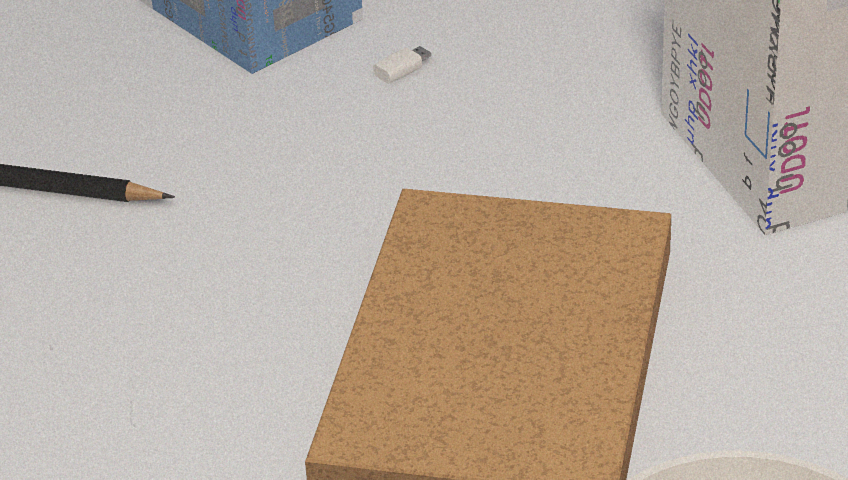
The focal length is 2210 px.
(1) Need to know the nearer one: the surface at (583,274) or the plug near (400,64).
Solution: The surface at (583,274) is in front.
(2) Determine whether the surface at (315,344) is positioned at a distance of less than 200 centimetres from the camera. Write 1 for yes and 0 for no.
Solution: 1
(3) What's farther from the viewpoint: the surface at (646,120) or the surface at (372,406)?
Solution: The surface at (646,120) is further.
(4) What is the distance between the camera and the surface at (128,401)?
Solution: Close to 79.2 centimetres.
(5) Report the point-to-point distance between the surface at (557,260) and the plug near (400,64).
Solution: About 16.6 centimetres, straight-line.
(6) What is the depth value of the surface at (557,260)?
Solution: That's 81.4 centimetres.
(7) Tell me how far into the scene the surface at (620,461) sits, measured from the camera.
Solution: 72.9 centimetres or so.
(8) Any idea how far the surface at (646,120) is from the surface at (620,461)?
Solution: ~22.6 centimetres
